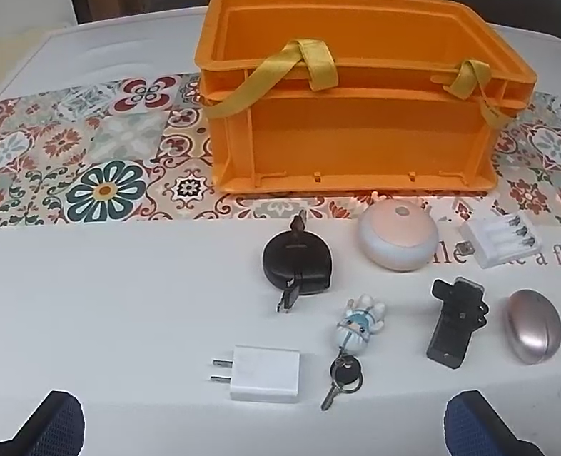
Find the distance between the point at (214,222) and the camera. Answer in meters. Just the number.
0.406

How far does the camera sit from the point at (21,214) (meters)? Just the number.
0.422

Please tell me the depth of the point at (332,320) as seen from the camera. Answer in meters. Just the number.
0.337

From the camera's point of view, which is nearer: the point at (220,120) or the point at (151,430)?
point at (151,430)

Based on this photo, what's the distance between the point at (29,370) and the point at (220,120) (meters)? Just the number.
0.274

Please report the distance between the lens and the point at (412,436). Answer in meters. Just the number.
0.273

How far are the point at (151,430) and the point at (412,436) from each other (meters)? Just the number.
0.185

